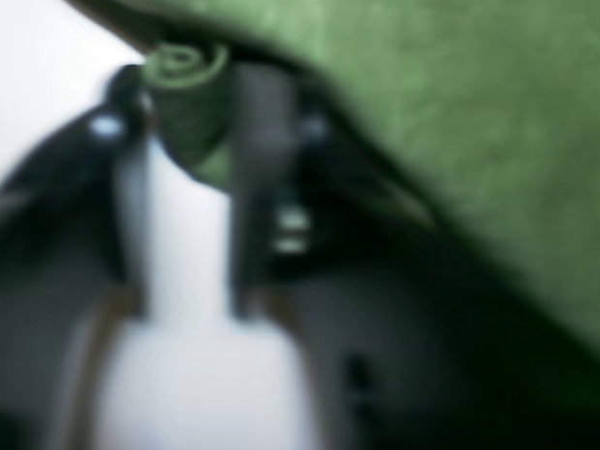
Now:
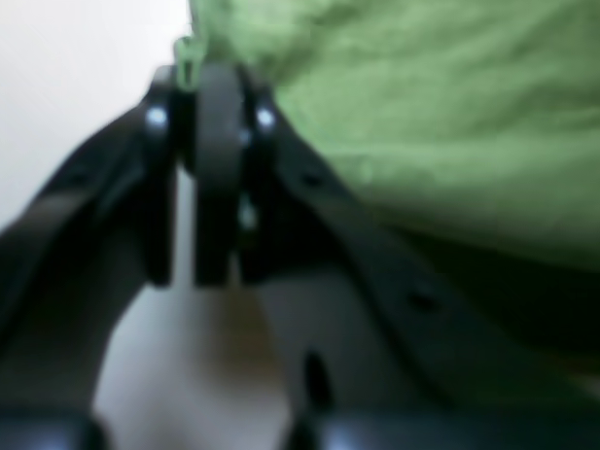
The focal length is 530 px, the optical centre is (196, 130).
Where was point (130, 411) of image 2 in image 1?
out of view
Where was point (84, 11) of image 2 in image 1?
out of view
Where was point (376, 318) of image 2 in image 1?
on the gripper
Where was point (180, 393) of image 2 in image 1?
out of view
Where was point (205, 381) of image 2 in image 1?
out of view
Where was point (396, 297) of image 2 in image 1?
on the gripper
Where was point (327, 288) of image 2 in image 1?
on the gripper
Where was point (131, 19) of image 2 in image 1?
out of view
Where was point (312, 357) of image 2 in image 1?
on the gripper
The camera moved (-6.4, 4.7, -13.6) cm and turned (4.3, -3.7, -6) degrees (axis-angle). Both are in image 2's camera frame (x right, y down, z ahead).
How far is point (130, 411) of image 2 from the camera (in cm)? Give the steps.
Same point in image 1: out of view, so can't triangulate
Estimated depth ≈ 20.5 cm
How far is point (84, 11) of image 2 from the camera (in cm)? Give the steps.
Same point in image 1: out of view, so can't triangulate
Estimated depth ≈ 27.1 cm
